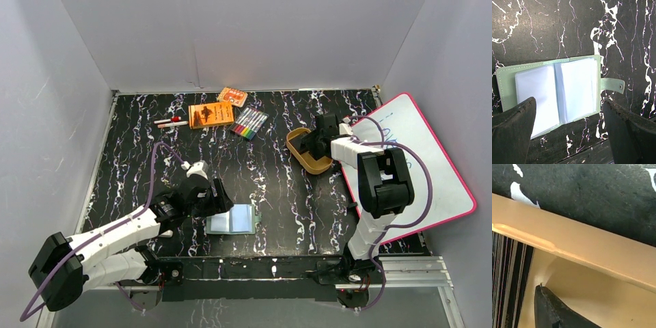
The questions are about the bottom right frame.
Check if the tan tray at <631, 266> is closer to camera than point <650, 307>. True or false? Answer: True
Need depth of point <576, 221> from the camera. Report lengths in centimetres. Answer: 14.2cm
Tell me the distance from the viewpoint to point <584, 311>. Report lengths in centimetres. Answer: 15.1cm
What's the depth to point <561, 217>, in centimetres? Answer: 13.2cm
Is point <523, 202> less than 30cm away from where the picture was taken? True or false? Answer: True
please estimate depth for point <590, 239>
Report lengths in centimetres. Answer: 11.5cm
